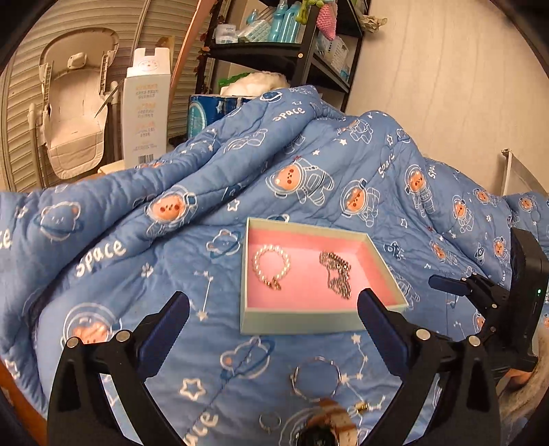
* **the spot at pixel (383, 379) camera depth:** 170 millimeters
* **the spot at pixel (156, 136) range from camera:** 416 millimeters
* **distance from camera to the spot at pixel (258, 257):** 293 millimeters
